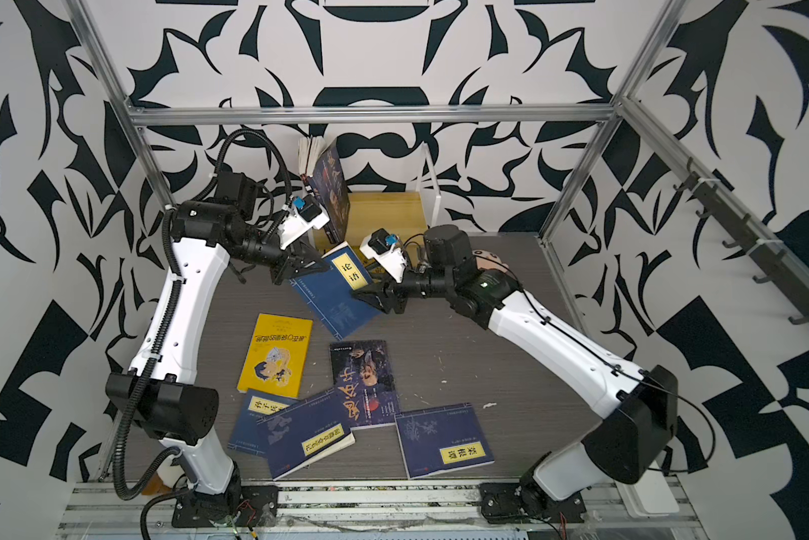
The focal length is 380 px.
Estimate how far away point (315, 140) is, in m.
0.868
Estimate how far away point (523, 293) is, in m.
0.548
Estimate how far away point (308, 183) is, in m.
0.793
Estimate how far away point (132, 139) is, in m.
0.991
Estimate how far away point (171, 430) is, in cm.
48.6
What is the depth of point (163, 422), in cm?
48.2
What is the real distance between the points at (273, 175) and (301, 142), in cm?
28.1
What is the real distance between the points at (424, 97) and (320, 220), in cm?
54.3
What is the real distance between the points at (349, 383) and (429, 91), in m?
0.735
